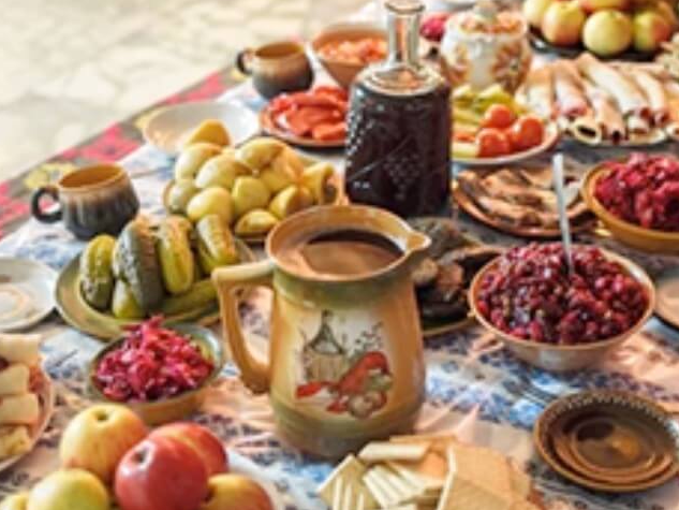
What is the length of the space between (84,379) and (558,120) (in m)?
0.85

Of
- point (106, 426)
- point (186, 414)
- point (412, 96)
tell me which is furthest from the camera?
point (412, 96)

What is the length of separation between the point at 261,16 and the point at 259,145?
286 centimetres

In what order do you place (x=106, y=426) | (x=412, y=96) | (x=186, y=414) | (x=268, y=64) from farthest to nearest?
(x=268, y=64), (x=412, y=96), (x=186, y=414), (x=106, y=426)

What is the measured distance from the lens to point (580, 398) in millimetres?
1057

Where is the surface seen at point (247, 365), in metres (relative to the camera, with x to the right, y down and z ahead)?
(-0.09, 0.11, 1.01)

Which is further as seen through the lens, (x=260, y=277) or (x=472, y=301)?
(x=472, y=301)

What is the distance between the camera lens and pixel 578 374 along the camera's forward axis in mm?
1123

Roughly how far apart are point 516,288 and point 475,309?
50 millimetres

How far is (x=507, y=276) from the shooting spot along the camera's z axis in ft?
3.79

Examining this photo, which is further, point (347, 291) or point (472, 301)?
point (472, 301)

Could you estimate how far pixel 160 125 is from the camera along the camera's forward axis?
1.67 metres

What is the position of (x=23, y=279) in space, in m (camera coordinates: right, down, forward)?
(-0.40, 0.03, 1.32)

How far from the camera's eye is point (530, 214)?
1.37 meters

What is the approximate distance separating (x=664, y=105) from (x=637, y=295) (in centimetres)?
58

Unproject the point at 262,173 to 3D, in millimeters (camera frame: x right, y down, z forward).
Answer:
(-103, -108, 1386)

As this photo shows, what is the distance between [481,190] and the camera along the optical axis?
1423 millimetres

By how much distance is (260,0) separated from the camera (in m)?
4.29

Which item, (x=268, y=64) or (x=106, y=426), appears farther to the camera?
(x=268, y=64)

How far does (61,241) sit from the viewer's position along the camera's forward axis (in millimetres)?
1386

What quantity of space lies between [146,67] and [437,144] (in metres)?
2.55

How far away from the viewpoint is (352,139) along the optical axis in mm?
1349

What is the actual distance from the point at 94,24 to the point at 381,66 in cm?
303
